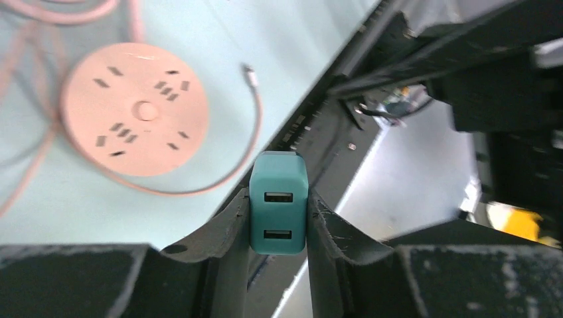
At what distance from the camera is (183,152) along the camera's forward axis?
236 millimetres

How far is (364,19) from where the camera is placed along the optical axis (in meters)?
0.407

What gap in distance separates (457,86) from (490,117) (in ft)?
0.087

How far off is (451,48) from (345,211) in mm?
318

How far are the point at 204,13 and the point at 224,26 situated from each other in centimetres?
2.1

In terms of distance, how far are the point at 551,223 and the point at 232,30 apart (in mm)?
283

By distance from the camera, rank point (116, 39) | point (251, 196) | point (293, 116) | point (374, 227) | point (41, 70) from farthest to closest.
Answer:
point (374, 227) → point (293, 116) → point (116, 39) → point (41, 70) → point (251, 196)

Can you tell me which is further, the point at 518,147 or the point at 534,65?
the point at 518,147

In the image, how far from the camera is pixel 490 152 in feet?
0.549

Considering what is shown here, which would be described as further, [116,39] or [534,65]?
[116,39]

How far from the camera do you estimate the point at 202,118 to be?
24.4cm

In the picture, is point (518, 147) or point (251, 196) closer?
point (251, 196)

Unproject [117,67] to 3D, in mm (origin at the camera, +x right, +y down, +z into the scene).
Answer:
(-118, -65, 201)

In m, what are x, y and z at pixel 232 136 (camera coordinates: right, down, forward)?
(-0.053, -0.024, 0.295)

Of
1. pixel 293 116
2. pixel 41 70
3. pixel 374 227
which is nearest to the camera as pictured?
pixel 41 70

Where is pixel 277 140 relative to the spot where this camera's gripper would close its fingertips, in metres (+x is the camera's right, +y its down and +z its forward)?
(-0.005, -0.041, 0.184)

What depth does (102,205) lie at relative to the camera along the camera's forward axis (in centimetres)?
22.9

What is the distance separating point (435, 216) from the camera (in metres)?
0.612

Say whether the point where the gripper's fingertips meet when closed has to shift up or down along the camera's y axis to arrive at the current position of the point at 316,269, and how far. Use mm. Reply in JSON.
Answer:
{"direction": "down", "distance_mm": 18}

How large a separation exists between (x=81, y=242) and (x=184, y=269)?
233 millimetres

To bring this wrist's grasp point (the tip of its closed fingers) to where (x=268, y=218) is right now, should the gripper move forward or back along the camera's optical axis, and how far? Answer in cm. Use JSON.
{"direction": "back", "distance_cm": 2.5}

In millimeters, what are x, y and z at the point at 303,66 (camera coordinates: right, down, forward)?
(24, -112, 344)

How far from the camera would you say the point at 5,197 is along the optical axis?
193 mm

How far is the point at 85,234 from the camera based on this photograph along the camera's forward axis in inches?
8.80

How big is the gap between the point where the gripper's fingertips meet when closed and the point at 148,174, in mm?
126

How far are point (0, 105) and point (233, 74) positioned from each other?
0.176 metres

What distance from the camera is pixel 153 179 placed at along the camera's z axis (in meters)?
0.252
